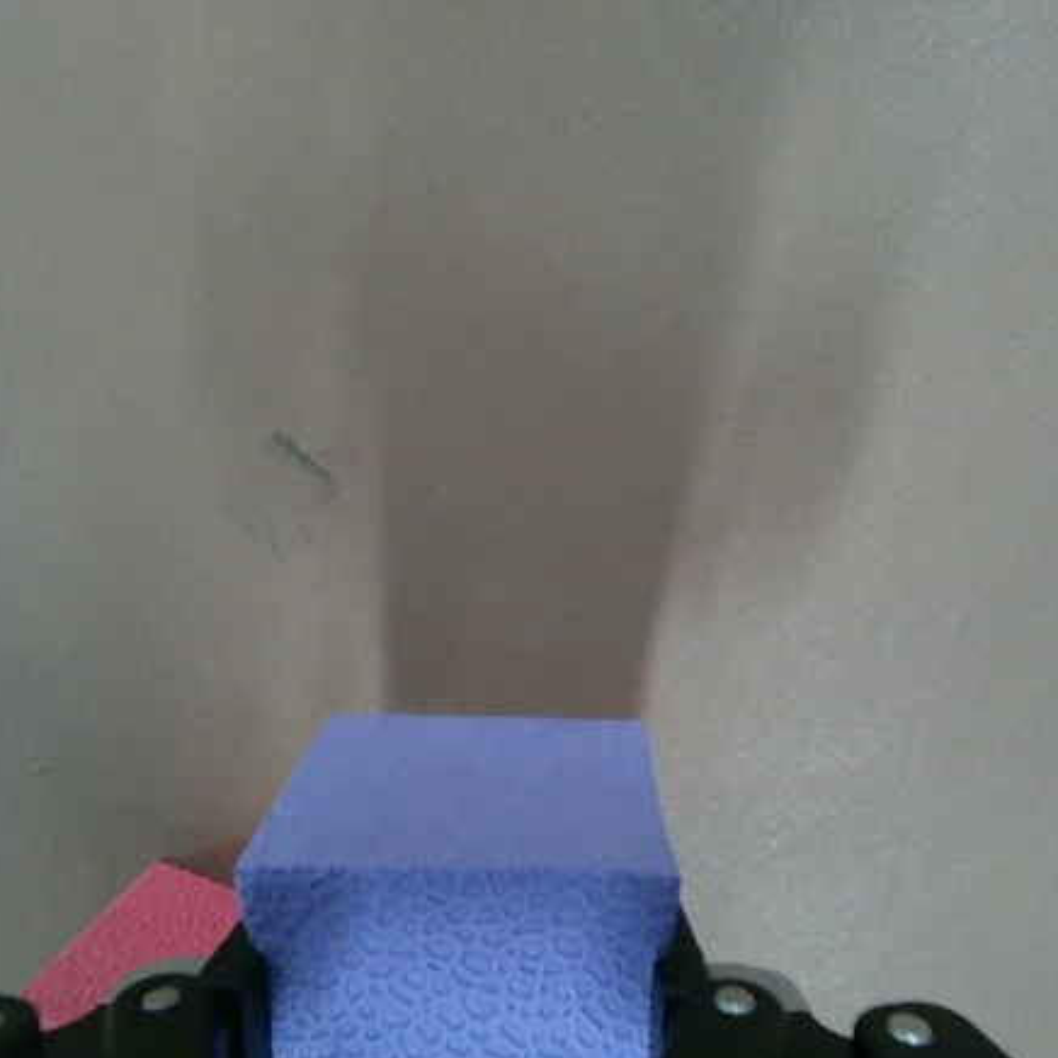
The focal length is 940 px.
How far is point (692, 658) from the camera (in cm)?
21.4
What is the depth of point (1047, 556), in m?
0.19
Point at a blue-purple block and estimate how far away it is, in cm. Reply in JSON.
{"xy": [462, 886], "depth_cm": 12.5}
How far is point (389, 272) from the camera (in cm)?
20.5
